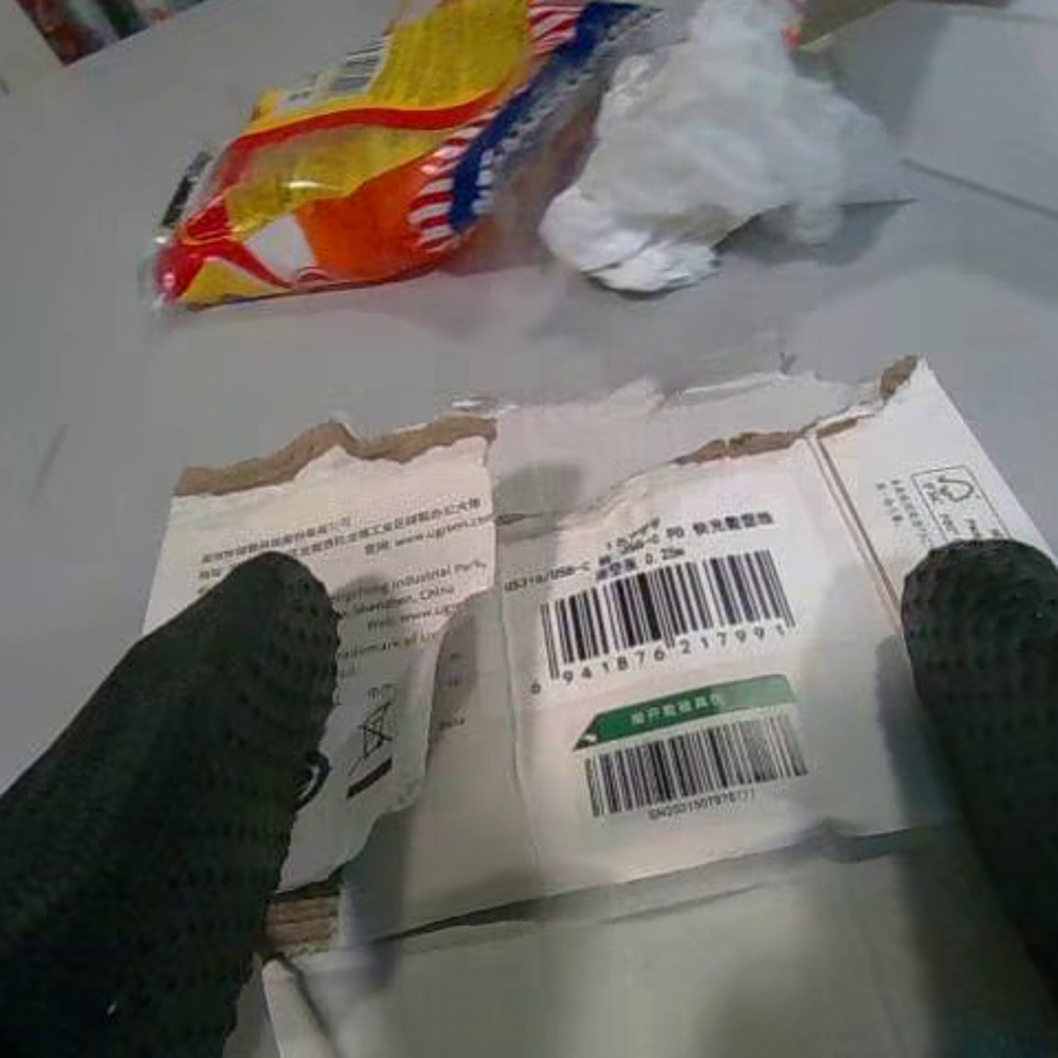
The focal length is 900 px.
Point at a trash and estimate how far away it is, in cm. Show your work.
Location: (719, 137)
Endpoints: (573, 265), (824, 82)
Size in the image = √((824 - 573)² + (265 - 82)²) = 311 px
Real size ≈ 5.3 cm
Distance from the camera = focal length · real size / size in the image = 900 · 5.3 / 311 = 15.3 cm
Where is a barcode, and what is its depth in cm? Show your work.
Location: (752, 750)
Endpoints: (588, 786), (799, 741)
Size in the image = √((799 - 588)² + (786 - 741)²) = 216 px
Real size ≈ 2.5 cm
Distance from the camera = focal length · real size / size in the image = 900 · 2.5 / 216 = 10.4 cm
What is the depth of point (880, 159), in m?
0.153
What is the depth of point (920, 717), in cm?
10.0
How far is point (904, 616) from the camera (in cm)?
10.4
